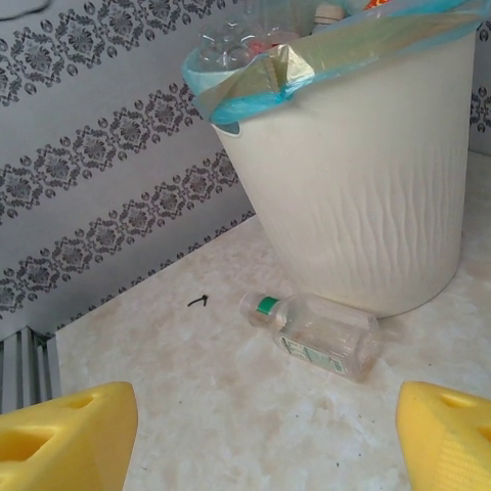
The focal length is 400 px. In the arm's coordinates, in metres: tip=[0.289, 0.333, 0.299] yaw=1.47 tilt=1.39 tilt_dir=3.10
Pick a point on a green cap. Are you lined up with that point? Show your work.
Green cap: at (265, 306)
Spot straight below the gripper: below the image
Offset right in the image ≈ -0.072 m
Offset up in the image ≈ 0.275 m
Image right, in the arm's axes = (cos(yaw), sin(yaw)) = (cos(1.47), sin(1.47)) = (0.101, 0.995)
Image up, in the arm's axes = (-sin(yaw), cos(yaw)) = (-0.995, 0.101)
Move = offset right × image right + offset up × image up = -0.072 × (0.101, 0.995) + 0.275 × (-0.995, 0.101) = (-0.281, -0.044) m
Goal = tip + move = (0.289, 0.333) + (-0.281, -0.044) = (0.008, 0.289) m
Distance to move = √((-0.281)² + (-0.044)²) = 0.284 m
Lined up (within 0.02 m)? 0.284 ≥ 0.02, so no
